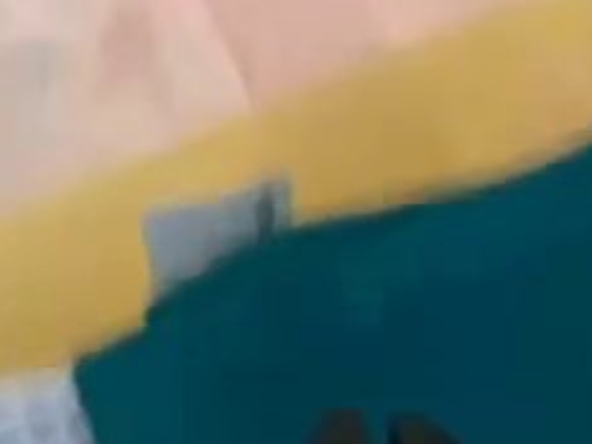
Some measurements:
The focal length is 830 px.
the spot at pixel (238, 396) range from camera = 148 millimetres.
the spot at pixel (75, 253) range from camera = 176 millimetres.
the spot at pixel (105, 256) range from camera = 177 millimetres.
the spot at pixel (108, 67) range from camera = 253 millimetres.
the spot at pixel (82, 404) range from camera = 153 millimetres.
